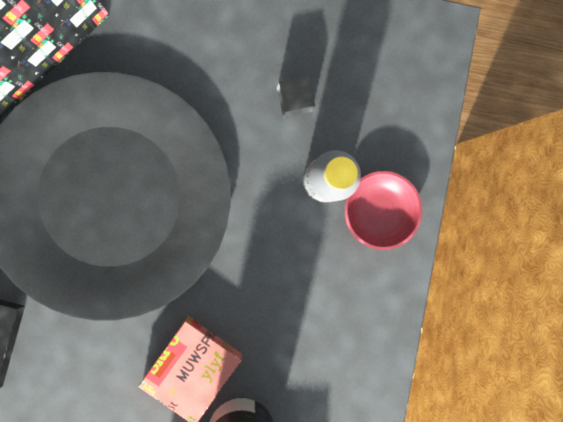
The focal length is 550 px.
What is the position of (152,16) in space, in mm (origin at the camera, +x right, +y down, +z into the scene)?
(-143, -216, 606)

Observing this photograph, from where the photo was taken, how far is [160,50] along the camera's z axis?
0.607 metres

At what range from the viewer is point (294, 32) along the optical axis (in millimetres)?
616

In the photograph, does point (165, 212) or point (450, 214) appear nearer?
point (165, 212)

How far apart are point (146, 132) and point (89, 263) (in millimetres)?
157

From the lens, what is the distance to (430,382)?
4.520 feet

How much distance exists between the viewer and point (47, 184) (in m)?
0.595

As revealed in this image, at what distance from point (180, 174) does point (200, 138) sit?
4.6 cm

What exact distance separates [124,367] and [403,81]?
44.9 centimetres

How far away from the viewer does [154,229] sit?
0.602 m

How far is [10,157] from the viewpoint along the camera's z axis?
1.915 feet

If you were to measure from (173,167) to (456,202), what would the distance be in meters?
1.008

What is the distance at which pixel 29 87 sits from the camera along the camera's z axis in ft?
1.935

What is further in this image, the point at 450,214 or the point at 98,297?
the point at 450,214

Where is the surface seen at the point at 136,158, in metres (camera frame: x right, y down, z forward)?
(-0.159, -0.058, 0.601)

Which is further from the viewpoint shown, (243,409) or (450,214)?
(450,214)

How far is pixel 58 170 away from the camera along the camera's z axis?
596 mm
